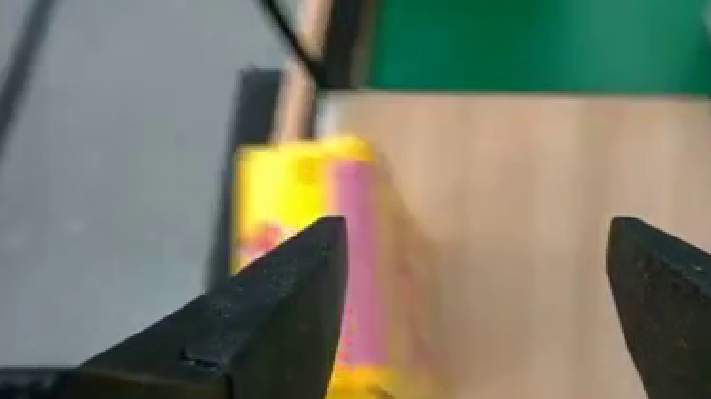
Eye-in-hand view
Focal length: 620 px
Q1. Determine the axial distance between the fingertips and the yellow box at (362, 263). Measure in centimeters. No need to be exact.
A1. 4 centimeters

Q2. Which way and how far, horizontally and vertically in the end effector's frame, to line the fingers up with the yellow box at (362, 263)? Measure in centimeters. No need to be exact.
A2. left by 3 centimeters and down by 3 centimeters

